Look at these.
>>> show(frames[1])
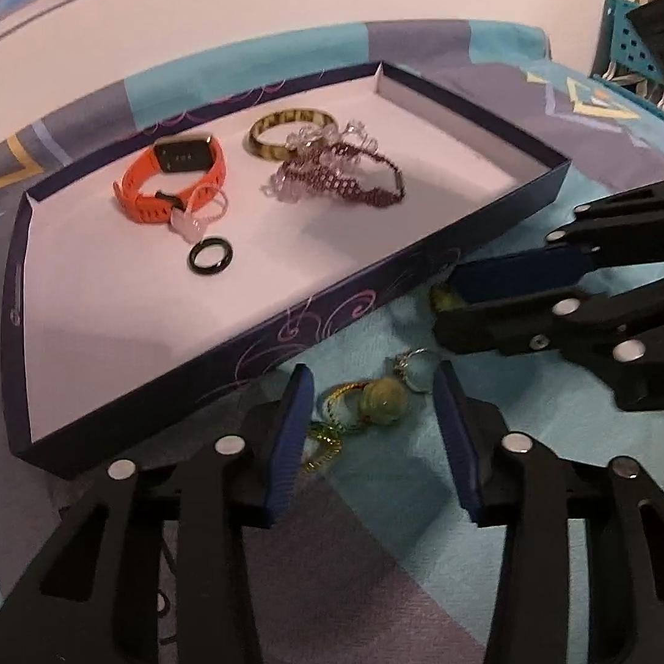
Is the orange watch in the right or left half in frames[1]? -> left
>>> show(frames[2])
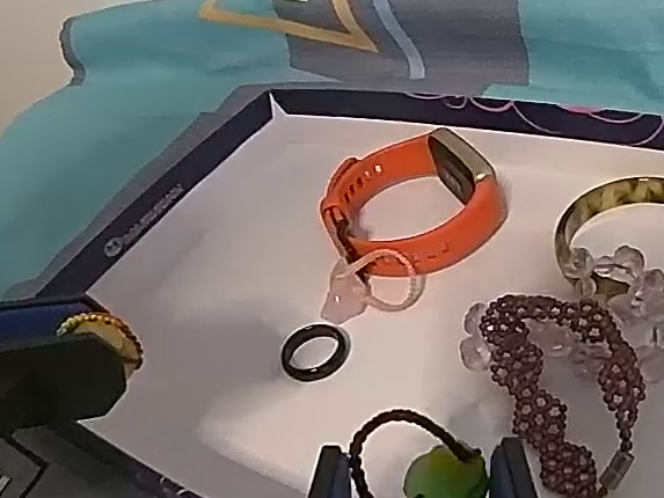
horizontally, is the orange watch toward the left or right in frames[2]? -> right
